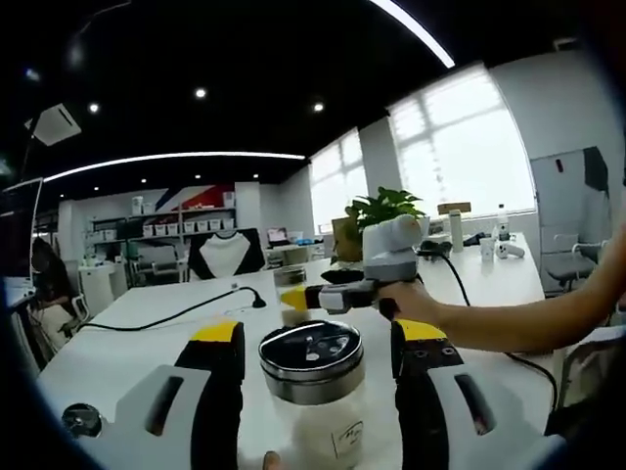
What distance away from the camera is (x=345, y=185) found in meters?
3.640

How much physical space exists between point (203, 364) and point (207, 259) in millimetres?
1193

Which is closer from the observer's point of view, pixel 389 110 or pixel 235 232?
pixel 235 232

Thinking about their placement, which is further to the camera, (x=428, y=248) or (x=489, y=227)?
(x=489, y=227)

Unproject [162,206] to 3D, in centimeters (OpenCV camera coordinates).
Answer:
(-400.9, -66.9, 409.3)

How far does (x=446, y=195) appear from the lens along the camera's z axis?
2083 millimetres

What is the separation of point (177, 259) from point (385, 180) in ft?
14.529

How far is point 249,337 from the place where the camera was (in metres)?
0.329

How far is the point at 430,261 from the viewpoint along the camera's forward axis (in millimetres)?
784

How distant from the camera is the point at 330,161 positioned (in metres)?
3.963

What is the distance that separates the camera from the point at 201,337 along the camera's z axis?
84mm

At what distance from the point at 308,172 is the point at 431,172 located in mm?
3060

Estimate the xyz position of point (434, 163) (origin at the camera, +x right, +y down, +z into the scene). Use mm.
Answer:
(1426, -858, 2155)

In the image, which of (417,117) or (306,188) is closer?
(417,117)

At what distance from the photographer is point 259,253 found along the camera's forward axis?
1160mm

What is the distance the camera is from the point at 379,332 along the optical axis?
30.7 centimetres

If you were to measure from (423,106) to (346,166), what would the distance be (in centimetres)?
177.9

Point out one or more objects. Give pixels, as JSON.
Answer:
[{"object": "small dark disc", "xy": [81, 419]}]
